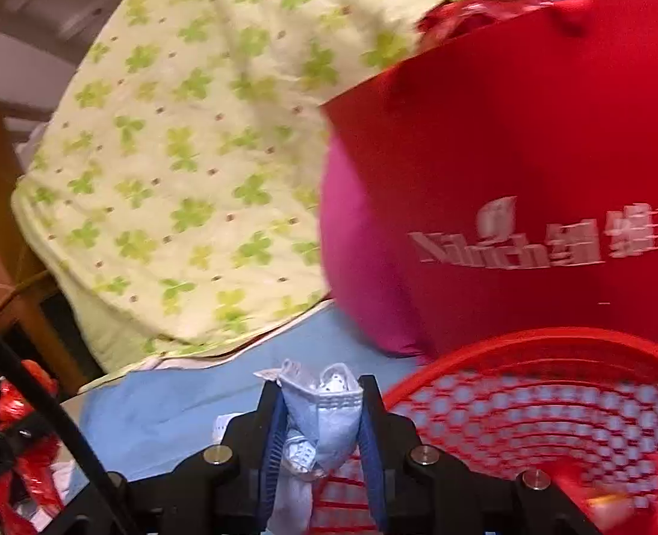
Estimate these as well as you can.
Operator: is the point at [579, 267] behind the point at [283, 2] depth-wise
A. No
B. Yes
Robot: A
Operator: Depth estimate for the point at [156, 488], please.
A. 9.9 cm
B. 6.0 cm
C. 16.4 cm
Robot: B
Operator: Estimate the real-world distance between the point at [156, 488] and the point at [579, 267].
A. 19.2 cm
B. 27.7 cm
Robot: B
